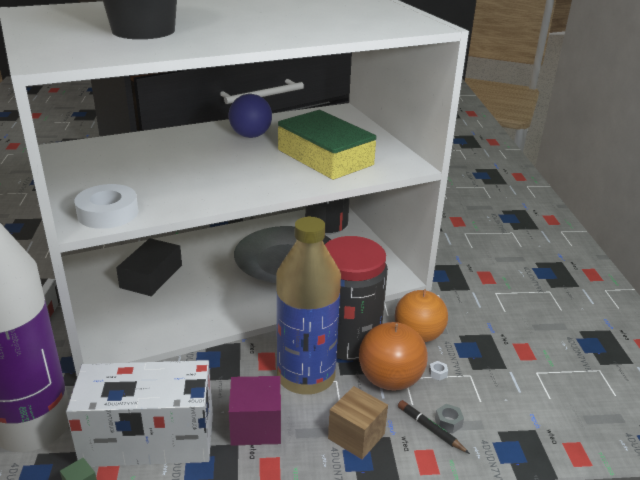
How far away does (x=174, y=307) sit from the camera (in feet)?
2.776

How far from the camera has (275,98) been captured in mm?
1130

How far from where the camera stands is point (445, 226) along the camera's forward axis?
1.056m

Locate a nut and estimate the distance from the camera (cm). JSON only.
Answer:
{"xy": [452, 414], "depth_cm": 71.1}

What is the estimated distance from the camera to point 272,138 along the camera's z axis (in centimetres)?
88.6

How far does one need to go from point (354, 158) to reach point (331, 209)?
0.640 ft

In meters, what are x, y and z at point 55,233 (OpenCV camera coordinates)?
(-0.255, -0.006, 0.645)

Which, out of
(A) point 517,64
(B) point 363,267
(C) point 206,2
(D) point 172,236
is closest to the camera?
(B) point 363,267

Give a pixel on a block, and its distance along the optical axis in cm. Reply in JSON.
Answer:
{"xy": [255, 410], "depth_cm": 65.2}

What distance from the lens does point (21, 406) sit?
630 mm

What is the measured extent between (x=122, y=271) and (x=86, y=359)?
0.450ft

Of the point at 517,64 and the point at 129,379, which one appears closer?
the point at 129,379

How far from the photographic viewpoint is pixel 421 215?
0.877m

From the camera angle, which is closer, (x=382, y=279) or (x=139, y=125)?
(x=382, y=279)

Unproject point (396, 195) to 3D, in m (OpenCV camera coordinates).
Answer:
(0.106, -0.062, 0.928)

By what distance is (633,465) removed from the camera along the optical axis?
668 mm

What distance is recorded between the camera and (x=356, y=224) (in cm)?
103.5

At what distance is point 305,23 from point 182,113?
36.8cm

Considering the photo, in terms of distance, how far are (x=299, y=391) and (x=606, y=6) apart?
157.3 centimetres
